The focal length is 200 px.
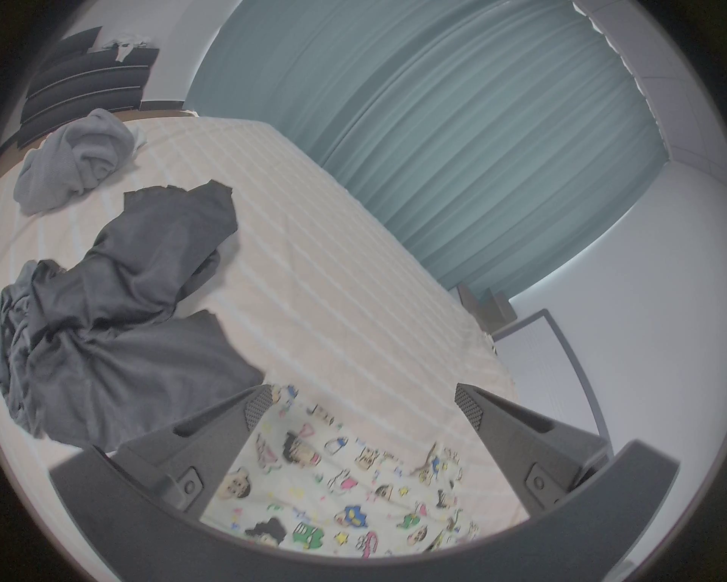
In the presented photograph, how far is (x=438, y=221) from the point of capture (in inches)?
47.35

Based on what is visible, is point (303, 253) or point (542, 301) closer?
point (303, 253)

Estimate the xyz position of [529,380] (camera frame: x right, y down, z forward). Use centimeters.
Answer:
(92.7, 49.8, 82.6)

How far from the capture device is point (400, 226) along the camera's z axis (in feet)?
4.201

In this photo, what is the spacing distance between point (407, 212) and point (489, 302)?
92.4 cm

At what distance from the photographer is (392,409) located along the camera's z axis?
1.234 feet

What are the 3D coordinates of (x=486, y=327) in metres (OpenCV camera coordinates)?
(0.883, 0.261, 1.249)

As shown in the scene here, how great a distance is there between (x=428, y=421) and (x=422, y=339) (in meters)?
0.261

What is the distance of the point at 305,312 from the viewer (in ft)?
1.238

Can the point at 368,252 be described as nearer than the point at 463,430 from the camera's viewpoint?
No

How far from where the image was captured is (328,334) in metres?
0.386

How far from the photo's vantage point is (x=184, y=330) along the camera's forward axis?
0.167 metres

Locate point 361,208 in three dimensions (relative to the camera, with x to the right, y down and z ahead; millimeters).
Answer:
(-9, -408, 928)

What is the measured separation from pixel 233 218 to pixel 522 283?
1789 millimetres

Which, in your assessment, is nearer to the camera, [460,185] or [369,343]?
[369,343]

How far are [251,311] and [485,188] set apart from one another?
1358 mm

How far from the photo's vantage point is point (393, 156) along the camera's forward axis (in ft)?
3.399

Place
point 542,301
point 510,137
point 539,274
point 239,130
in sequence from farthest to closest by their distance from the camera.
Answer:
point 539,274 → point 542,301 → point 510,137 → point 239,130

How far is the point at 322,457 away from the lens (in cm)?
23.2

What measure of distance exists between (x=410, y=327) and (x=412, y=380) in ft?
0.583

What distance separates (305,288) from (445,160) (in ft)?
3.731

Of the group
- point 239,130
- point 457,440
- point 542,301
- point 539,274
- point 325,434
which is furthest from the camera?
point 539,274

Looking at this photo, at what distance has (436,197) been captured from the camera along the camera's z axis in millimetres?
1123
